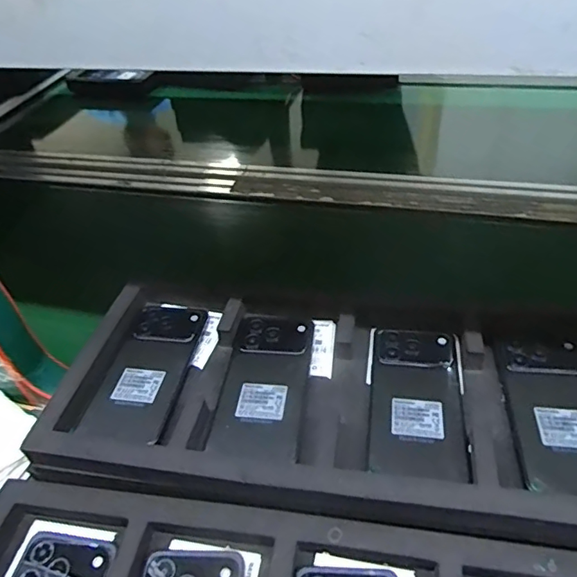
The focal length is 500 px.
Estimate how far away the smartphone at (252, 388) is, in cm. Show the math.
Edge pixels: (271, 316), (249, 459)
Physical size parallel to the image plane ≈ 12.8 cm
Size in the image = √((271 − 249)² + (459 − 316)²) = 145 px
Depth = focal length × physical size ÷ size in the image = 500 × 12.8 ÷ 145 = 44.1 cm
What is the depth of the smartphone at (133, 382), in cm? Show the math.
Edge pixels: (186, 307), (114, 440)
Physical size parallel to the image plane ≈ 14.0 cm
Size in the image = √((186 − 114)² + (440 − 307)²) = 151 px
Depth = focal length × physical size ÷ size in the image = 500 × 14.0 ÷ 151 = 46.4 cm
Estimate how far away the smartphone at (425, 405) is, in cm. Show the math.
Edge pixels: (418, 330), (418, 476)
Physical size parallel to the image plane ≈ 12.4 cm
Size in the image = 476 − 330 = 146 px
Depth = focal length × physical size ÷ size in the image = 500 × 12.4 ÷ 146 = 42.5 cm
